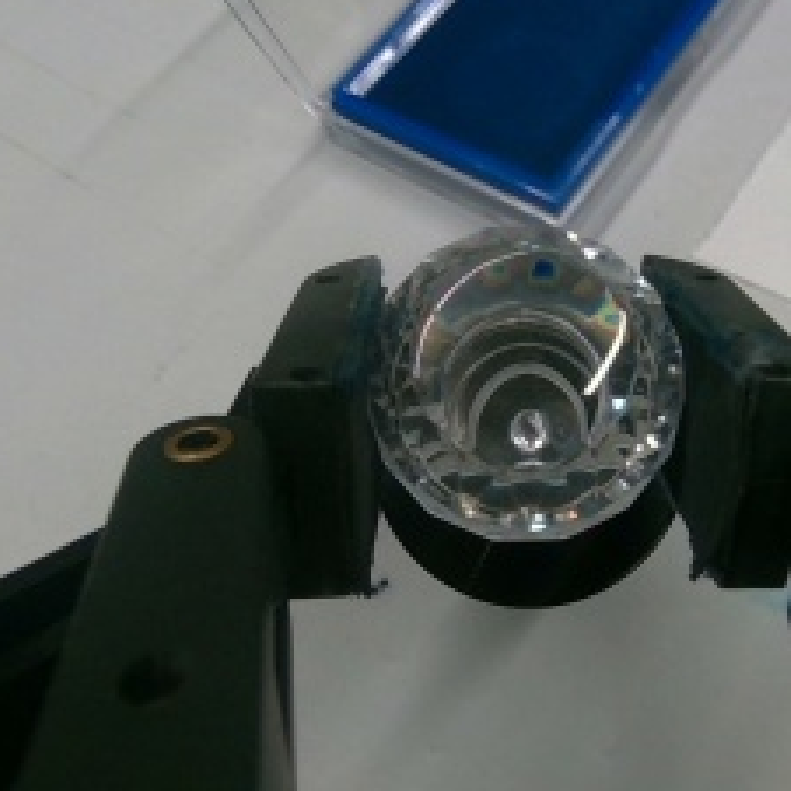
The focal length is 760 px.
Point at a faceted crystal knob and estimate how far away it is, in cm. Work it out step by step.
Position in the image: (526, 397)
Endpoints: (526, 229), (526, 537)
Span in pixels = 537 - 229 = 308 px
Physical span ≈ 4.0 cm
Depth = focal length · physical span / span in pixels = 760 · 4.0 / 308 = 9.9 cm
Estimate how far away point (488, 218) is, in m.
0.22
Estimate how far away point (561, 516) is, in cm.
9.0
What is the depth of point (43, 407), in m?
0.21
